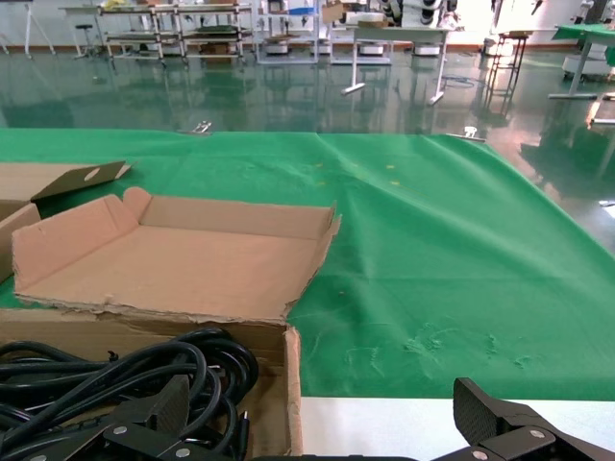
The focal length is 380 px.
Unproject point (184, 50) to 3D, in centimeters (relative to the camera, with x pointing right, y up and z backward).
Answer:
(-153.6, 223.2, -457.5)

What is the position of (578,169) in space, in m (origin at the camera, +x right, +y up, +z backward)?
(1.471, 0.346, -2.040)

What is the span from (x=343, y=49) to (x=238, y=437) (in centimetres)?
473.5

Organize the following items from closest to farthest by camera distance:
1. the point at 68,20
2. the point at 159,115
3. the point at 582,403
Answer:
the point at 582,403, the point at 159,115, the point at 68,20

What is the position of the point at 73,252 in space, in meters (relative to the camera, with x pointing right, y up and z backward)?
(-0.228, -0.019, -0.360)

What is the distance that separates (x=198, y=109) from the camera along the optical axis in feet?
10.07

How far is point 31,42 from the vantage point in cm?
479.6

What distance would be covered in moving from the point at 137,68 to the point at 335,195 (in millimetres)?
4722

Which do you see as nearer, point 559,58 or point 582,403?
point 582,403

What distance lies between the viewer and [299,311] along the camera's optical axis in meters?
0.34

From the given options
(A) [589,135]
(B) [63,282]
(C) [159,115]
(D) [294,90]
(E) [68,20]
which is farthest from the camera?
(E) [68,20]

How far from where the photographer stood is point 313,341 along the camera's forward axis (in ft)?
1.01

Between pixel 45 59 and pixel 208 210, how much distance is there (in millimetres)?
5831

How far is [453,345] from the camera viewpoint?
0.30 m

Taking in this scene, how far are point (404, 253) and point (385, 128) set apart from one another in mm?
2368

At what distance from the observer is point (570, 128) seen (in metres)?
2.55

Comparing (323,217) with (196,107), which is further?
(196,107)

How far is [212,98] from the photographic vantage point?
10.856 ft

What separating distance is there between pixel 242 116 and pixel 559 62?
11.876 ft

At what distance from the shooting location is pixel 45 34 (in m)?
4.73

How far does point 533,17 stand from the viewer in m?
4.09

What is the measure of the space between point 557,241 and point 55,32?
20.193ft

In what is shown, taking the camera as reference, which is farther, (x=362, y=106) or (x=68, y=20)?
(x=68, y=20)
